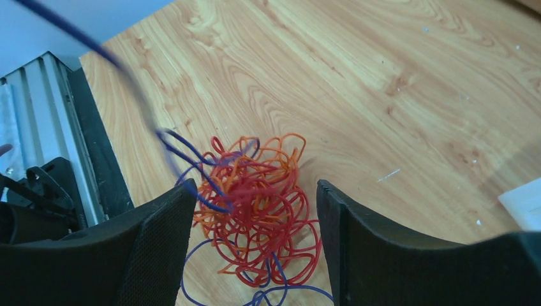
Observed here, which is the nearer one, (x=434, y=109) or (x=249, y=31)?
(x=434, y=109)

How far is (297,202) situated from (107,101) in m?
0.274

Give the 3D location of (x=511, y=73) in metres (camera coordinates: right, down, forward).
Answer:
(0.226, -0.072, 0.252)

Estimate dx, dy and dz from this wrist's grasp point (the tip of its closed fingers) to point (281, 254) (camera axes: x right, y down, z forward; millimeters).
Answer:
(16, 64, 72)

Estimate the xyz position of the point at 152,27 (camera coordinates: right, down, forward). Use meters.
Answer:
(-0.166, -0.179, 0.391)

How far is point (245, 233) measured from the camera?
0.717ft

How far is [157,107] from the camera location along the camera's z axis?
32.2cm

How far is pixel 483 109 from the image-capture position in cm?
24.3

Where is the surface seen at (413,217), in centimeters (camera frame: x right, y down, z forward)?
(11.6, 5.2, 21.6)

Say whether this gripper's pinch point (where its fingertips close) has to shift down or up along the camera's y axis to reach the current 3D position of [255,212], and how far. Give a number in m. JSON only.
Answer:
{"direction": "down", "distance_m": 0.027}

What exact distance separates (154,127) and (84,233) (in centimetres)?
25.0

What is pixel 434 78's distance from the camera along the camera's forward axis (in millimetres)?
266

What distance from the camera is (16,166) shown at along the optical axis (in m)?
0.322

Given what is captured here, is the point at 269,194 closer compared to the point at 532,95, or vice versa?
the point at 269,194

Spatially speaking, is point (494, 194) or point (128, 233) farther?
point (494, 194)

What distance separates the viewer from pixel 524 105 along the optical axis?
23.7 centimetres

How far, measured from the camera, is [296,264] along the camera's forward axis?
21.8 cm

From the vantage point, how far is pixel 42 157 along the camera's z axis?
323 mm

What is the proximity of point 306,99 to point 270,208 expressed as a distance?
0.127 m

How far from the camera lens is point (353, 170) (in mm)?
242

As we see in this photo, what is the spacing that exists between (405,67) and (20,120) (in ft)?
1.562

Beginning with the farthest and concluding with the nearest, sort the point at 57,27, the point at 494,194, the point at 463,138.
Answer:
the point at 57,27, the point at 463,138, the point at 494,194

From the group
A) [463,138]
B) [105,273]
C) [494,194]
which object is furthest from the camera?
[463,138]

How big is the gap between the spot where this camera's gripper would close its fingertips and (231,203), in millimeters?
60

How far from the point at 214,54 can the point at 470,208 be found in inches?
12.11

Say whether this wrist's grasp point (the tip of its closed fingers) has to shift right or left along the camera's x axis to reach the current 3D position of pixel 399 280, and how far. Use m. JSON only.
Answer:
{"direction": "right", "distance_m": 0.033}

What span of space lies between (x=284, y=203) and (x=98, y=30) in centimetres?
41.7
